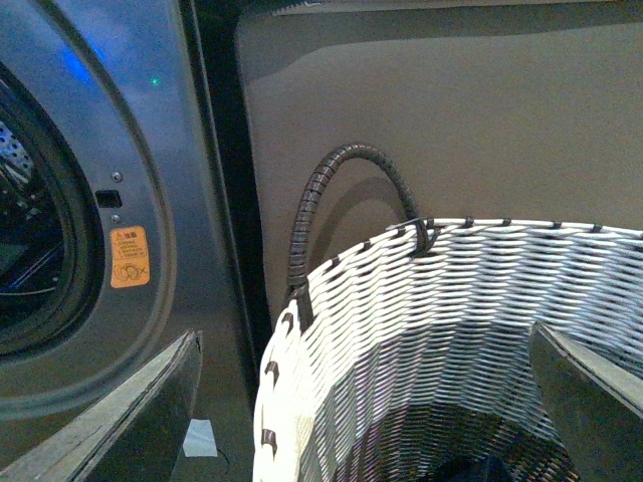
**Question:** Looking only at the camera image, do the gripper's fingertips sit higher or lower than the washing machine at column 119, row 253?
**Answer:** lower

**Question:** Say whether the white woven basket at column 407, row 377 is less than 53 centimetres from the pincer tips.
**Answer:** yes

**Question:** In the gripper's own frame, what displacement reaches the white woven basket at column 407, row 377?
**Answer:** 8.3 centimetres right / 27.0 centimetres down / 22.7 centimetres forward

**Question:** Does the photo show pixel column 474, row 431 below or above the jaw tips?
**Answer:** below

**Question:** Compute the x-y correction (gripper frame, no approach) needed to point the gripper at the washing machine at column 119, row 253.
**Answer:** 18.8 centimetres left / 11.2 centimetres down

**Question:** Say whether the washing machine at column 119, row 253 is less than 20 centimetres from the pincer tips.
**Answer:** no

